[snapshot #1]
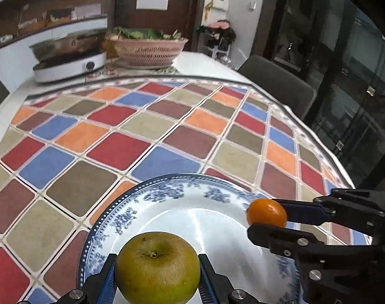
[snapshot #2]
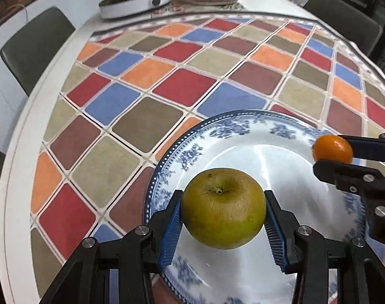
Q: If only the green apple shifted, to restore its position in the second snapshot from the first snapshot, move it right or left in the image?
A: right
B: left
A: A
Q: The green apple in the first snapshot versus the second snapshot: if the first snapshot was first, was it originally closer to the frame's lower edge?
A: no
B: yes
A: B
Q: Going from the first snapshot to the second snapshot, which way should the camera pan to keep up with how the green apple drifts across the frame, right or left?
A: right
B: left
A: A
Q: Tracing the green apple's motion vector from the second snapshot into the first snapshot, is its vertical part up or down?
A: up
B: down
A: B
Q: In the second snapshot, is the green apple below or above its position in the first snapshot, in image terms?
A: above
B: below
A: A
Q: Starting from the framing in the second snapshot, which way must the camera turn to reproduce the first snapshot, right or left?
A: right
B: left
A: A
